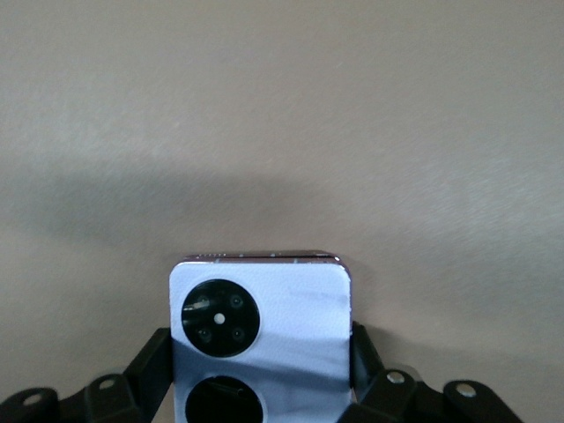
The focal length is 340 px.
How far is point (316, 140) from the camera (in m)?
0.15
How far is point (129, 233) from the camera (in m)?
0.16
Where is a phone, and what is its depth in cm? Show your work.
Pixel: (261, 322)
Edges: (172, 337), (349, 337)
Span in the image = 349 - 172 = 177 px
Actual span ≈ 7.0 cm
Distance = focal length * actual span / span in the image = 340 * 7.0 / 177 = 13.4 cm
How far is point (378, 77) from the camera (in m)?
0.14
